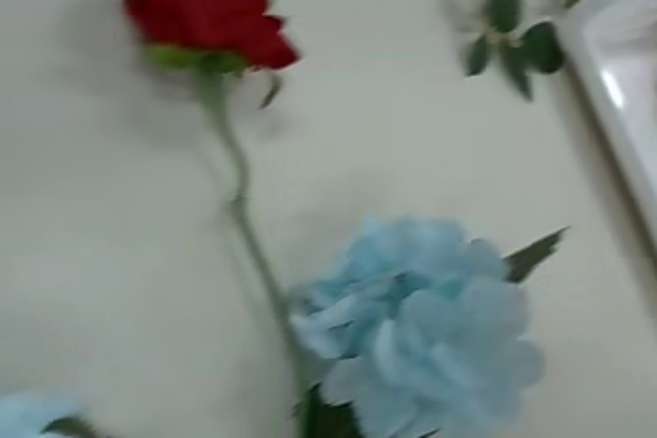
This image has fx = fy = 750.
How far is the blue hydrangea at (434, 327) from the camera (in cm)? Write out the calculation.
Physical size: about 10.7 cm
Edge pixels: (354, 412), (500, 258)
Size in pixels = sqrt((500 - 354)^2 + (412 - 258)^2) = 212 px
Depth = focal length * physical size / size in pixels = 750 * 10.7 / 212 = 37.9 cm
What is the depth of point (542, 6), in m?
0.701
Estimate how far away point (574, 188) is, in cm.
66.3
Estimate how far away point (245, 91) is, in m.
0.445
